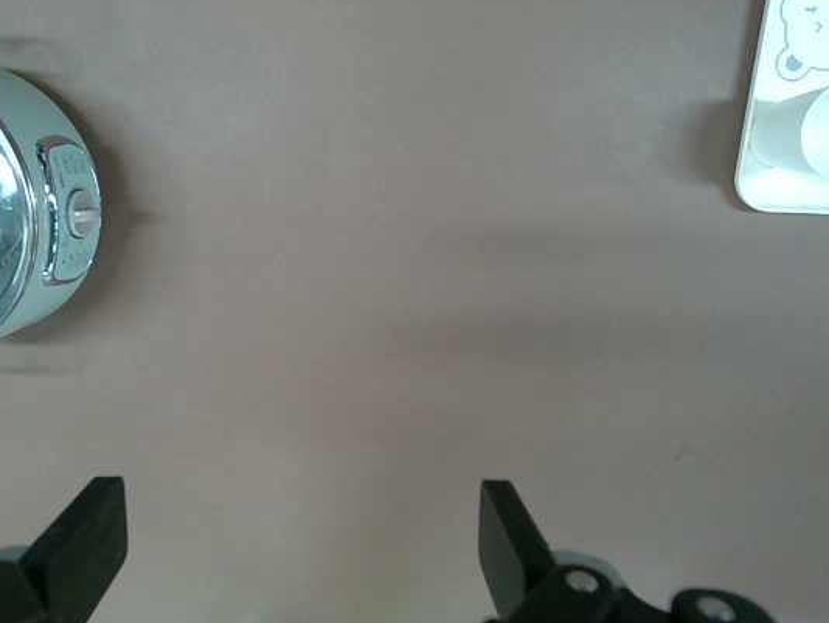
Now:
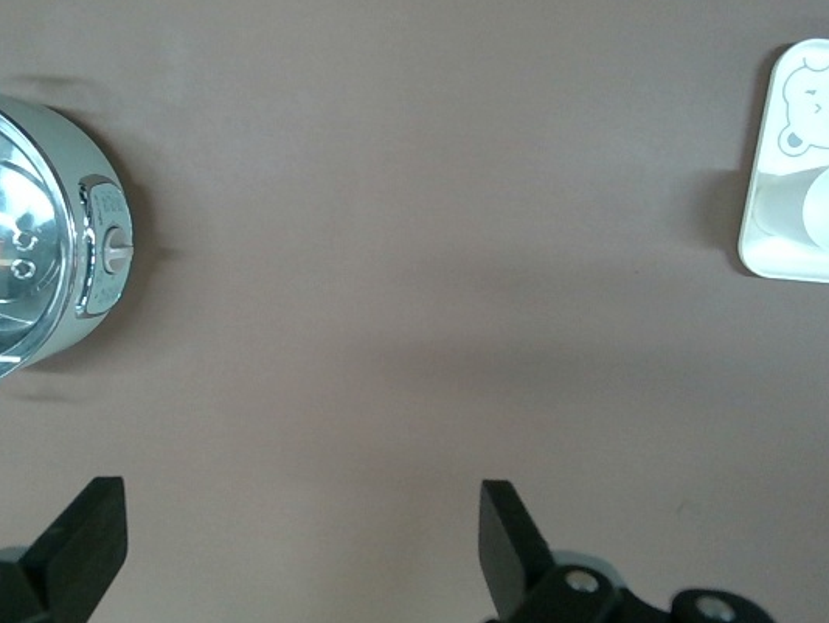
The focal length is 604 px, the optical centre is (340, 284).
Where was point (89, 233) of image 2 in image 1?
[50, 198]
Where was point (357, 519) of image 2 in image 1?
[351, 479]
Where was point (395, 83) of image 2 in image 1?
[365, 24]
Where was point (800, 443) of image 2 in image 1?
[803, 383]
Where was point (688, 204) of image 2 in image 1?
[681, 138]
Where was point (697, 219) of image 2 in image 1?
[691, 154]
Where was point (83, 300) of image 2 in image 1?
[49, 266]
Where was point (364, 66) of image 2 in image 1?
[332, 8]
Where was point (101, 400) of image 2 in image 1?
[85, 370]
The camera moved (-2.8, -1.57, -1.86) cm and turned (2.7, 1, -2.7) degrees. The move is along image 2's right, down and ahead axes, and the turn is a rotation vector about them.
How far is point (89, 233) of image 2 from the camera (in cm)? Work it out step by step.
Same point in image 1: (50, 198)
Lens distortion: small
With the camera's turn undone = (50, 198) rotated by (-2.7, -1, 2.7) degrees = (42, 212)
Shift in x = 42 - 89 = -47 px
Pixels from centre = 42 - 340 = -298 px
Depth = (focal length * move right - pixels from centre * move ahead) / shift = (604 * (-2.8) - (-298) * (-1.86)) / (-47) = (-1691.2 - 554.28) / (-47) = -2245.48 / (-47) = 47.8 cm
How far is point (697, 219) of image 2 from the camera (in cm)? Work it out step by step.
Same point in image 1: (691, 154)
Lens distortion: small
With the camera's turn undone = (691, 154) rotated by (-2.7, -1, 2.7) degrees = (679, 201)
Shift in x = 679 - 697 = -18 px
Pixels from centre = 679 - 340 = 339 px
Depth = (focal length * move right - pixels from centre * move ahead) / shift = (604 * (-2.8) - 339 * (-1.86)) / (-18) = (-1691.2 - (-630.54)) / (-18) = -1060.66 / (-18) = 58.9 cm
